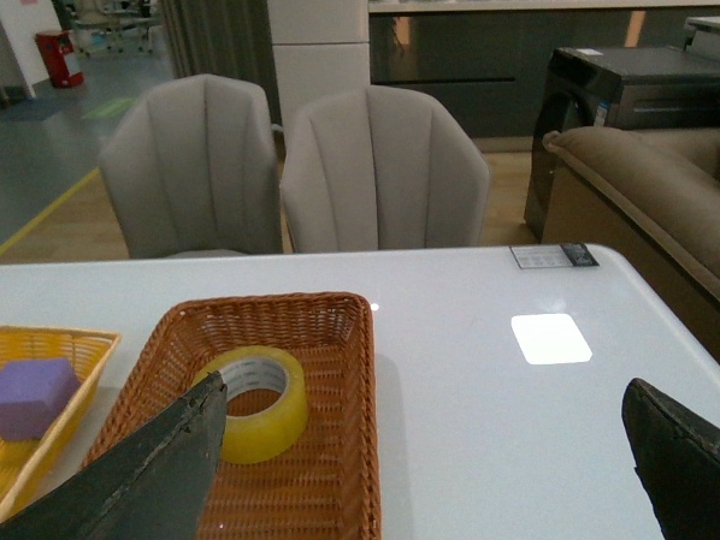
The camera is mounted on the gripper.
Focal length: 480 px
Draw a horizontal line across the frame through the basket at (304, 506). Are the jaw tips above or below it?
above

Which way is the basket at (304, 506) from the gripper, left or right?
left

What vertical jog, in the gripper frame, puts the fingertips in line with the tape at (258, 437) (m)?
0.284 down

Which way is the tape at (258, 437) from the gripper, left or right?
left

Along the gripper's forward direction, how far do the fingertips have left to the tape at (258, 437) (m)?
0.244

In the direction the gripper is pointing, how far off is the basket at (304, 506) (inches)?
7.6

